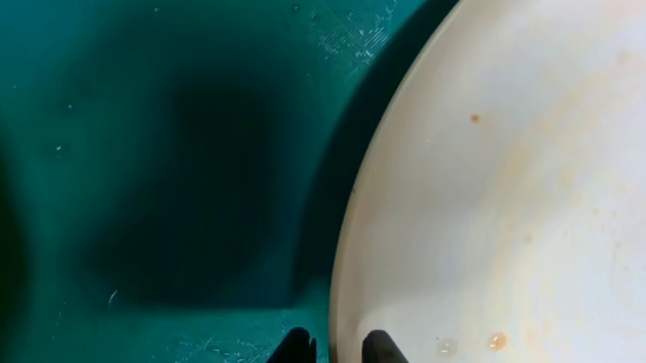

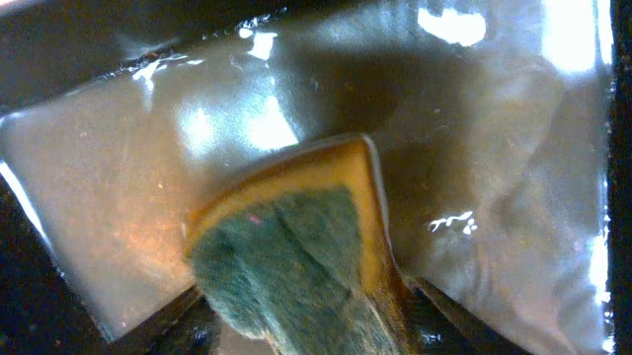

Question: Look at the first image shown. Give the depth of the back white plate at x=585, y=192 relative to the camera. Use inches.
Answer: Seen from the camera, the back white plate at x=585, y=192 lies at a depth of 4.4 inches.

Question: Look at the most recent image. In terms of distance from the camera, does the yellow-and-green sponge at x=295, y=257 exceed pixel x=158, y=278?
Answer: Nope

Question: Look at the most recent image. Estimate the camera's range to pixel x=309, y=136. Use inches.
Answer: Looking through the camera, pixel x=309, y=136 is about 3.6 inches away.

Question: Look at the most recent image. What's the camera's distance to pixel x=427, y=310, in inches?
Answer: Pixel x=427, y=310 sits 3.1 inches from the camera.

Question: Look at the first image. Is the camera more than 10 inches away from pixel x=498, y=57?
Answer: Nope

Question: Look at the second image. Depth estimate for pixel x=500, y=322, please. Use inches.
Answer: Seen from the camera, pixel x=500, y=322 lies at a depth of 4.2 inches.

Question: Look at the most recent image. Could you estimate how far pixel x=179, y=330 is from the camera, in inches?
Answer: The depth at pixel x=179, y=330 is 2.6 inches.

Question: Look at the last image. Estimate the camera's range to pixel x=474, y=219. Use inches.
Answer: Relative to the camera, pixel x=474, y=219 sits at a depth of 3.7 inches.

